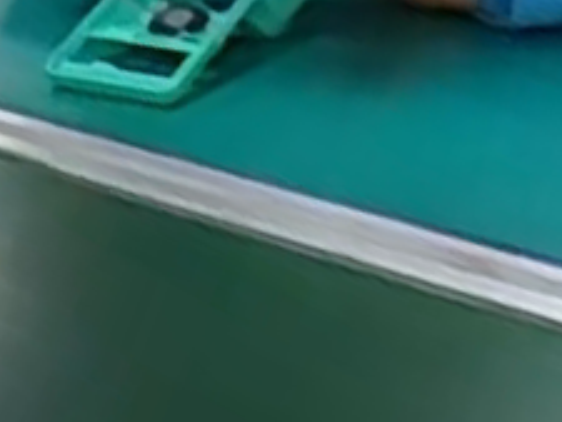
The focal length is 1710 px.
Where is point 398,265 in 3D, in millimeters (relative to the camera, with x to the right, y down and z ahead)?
(49, 23, 713)

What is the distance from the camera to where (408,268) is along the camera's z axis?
0.714 metres

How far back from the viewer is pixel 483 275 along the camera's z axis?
715mm

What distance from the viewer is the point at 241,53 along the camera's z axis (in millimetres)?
932

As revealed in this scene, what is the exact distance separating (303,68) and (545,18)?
152mm

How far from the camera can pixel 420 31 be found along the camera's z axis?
100.3cm

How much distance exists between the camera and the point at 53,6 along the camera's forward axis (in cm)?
112.6

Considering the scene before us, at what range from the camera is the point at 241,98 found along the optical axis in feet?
2.957

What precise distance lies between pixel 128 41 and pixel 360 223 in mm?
264

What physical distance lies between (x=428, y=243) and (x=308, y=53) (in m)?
0.263

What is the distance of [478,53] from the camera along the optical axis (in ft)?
3.260

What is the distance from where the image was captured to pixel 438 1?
39.39 inches

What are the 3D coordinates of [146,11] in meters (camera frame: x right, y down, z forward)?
(-0.076, -0.112, 0.958)

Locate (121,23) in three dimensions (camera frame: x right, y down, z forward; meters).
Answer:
(-0.087, -0.102, 0.934)

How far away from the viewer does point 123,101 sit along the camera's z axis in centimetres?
88.1
